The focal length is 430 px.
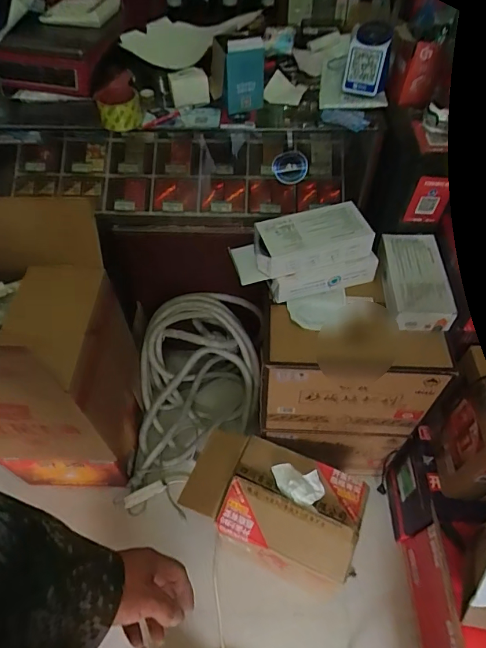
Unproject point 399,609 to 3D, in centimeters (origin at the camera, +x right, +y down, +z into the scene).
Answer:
(38.7, 70.4, 105.9)

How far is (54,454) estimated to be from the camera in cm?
103.8

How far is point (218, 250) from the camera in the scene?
1186mm

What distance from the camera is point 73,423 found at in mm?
903

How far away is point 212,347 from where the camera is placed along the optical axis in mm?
1317

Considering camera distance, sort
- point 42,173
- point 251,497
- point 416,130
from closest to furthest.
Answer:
1. point 416,130
2. point 251,497
3. point 42,173

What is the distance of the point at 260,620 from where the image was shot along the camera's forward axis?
112.1 cm

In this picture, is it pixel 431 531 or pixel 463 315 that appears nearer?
pixel 463 315

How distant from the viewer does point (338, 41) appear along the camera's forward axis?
3.385 ft

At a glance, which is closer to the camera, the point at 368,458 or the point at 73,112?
the point at 73,112

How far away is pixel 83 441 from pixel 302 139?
36.05 inches

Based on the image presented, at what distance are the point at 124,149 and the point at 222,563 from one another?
3.763 ft

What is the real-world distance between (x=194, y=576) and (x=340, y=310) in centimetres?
82.5

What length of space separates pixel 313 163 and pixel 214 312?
0.51 metres

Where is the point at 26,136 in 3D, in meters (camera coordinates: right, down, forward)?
(-0.471, -0.407, 0.937)

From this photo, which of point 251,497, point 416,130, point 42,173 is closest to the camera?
point 416,130

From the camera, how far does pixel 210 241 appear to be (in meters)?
1.17

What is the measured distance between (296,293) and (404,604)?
820mm

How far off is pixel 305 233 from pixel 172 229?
408 millimetres

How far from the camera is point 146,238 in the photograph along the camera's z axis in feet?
3.82

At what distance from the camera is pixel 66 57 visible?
886mm

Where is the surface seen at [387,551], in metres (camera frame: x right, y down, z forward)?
(0.389, 0.614, 1.160)
